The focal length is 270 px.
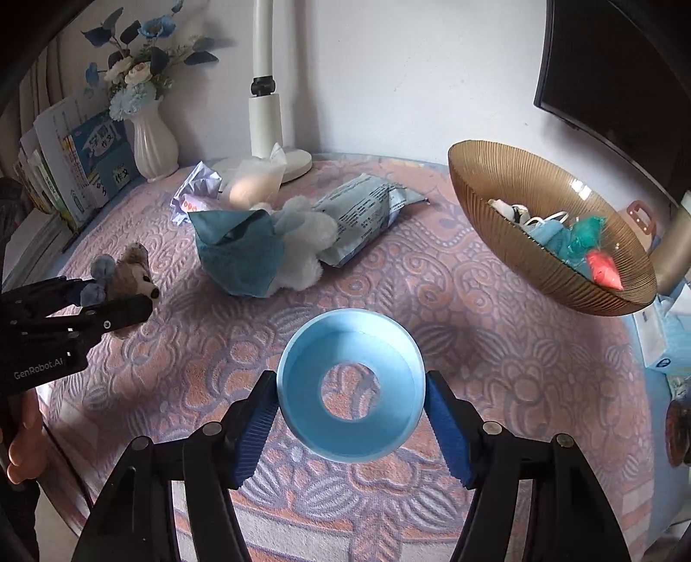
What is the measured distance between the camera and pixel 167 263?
224mm

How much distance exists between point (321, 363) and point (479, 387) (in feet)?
0.348

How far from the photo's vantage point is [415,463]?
12.9 cm

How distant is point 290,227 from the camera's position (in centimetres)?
18.2

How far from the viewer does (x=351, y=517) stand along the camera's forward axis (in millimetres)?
109

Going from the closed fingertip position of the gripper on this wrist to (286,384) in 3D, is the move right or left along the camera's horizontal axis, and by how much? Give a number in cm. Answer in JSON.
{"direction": "left", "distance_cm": 2.7}

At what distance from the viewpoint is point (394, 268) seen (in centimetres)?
21.6

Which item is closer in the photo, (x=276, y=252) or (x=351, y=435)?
(x=351, y=435)

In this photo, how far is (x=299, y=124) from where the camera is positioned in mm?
363

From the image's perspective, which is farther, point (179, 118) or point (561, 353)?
point (179, 118)

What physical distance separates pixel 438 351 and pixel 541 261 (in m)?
0.094

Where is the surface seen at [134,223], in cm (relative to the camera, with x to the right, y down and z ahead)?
(-30.2, -11.8, 27.2)

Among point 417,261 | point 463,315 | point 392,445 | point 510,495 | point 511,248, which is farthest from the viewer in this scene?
point 417,261

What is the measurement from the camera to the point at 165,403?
143 millimetres

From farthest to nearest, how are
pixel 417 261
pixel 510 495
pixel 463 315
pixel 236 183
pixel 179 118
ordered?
pixel 179 118 > pixel 236 183 > pixel 417 261 > pixel 463 315 > pixel 510 495

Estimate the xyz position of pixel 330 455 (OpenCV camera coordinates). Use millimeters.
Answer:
(-7, 58, 93)

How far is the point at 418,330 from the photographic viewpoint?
181 millimetres

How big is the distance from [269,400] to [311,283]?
103 millimetres

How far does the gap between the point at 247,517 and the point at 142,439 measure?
0.088m

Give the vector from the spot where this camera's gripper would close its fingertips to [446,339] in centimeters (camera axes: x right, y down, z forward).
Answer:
(6.7, -1.4, 4.7)

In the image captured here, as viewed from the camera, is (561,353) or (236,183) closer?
(561,353)

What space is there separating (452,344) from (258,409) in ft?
0.448

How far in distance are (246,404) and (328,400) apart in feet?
0.244

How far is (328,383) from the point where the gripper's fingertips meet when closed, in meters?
0.034

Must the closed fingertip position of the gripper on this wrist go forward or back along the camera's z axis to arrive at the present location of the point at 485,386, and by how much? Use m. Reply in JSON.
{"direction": "forward", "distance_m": 0.024}

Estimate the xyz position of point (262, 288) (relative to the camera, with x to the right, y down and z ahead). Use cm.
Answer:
(-5.4, -1.1, 16.0)

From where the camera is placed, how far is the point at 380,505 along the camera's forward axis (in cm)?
11.3
